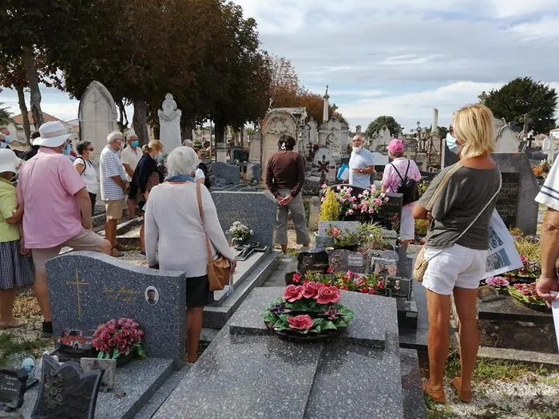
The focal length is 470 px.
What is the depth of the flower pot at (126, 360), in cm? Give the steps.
Endpoints: (116, 363), (134, 355)
Physical size ≈ 13.5 cm
Size in pixels = √((134 − 116)² + (363 − 355)²) = 20 px
Distance from the camera = focal length × physical size ÷ size in pixels = 470 × 13.5 ÷ 20 = 317.2 cm
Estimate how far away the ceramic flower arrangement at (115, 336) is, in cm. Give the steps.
Endpoints: (92, 336), (143, 336)
Physical size ≈ 36.3 cm
Size in pixels = 143 − 92 = 51 px
Distance from the camera = focal length × physical size ÷ size in pixels = 470 × 36.3 ÷ 51 = 334.5 cm
